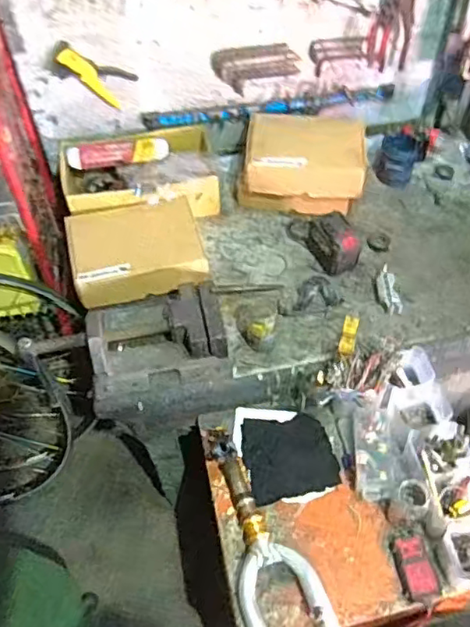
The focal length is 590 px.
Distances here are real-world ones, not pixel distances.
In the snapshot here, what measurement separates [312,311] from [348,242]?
164 mm

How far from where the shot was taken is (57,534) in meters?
1.551

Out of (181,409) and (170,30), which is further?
(170,30)

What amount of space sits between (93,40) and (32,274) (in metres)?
0.531

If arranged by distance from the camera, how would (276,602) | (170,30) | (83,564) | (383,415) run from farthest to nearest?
(83,564)
(170,30)
(383,415)
(276,602)

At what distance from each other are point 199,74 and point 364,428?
87.2cm

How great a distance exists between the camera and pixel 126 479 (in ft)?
5.233

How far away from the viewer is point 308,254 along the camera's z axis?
1.359 meters

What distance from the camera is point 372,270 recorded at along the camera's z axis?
4.274 ft

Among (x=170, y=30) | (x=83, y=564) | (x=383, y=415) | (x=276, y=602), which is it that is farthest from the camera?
(x=83, y=564)

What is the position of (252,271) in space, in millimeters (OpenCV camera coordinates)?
(44, -91, 1322)

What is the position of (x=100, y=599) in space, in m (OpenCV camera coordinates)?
(-0.312, 0.673, 1.413)

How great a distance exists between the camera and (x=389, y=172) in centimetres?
149.8

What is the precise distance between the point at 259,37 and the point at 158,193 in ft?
1.378

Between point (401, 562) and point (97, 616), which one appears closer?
point (401, 562)

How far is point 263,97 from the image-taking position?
1.456 metres

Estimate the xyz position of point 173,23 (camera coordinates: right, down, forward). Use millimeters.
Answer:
(-123, -605, 1290)

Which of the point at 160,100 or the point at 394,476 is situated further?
the point at 160,100

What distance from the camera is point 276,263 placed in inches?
52.66

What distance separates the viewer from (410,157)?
1.471 meters

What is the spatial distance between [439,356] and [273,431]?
1.248 ft

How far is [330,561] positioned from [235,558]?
16.5cm

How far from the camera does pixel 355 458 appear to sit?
1.075 meters
